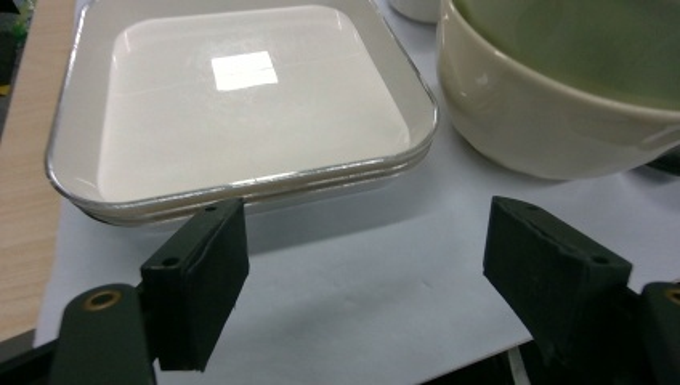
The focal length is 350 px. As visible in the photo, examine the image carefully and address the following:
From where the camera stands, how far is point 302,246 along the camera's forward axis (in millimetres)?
146

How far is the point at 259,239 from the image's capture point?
0.146 m

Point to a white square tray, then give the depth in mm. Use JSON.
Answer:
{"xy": [241, 103], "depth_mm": 181}

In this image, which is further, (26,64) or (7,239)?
(26,64)

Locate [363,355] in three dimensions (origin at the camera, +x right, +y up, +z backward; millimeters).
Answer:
(8, -58, -124)

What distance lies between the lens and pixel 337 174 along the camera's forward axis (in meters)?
0.137

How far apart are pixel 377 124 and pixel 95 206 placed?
12.5cm

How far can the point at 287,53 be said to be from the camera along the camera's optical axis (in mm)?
205

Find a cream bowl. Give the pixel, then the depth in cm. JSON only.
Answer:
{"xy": [562, 97], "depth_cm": 10.8}

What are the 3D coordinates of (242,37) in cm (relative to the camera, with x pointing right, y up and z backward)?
(-5.9, 9.4, -21.1)

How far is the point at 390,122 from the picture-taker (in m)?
0.178

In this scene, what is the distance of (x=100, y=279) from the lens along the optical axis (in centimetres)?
13.3

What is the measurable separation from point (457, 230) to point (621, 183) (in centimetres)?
9.5

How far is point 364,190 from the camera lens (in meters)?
0.163

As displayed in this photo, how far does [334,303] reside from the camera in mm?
133

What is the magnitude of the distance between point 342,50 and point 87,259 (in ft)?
0.547

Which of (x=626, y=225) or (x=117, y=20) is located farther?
(x=117, y=20)

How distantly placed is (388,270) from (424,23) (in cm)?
18.5

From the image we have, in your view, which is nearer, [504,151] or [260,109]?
[504,151]
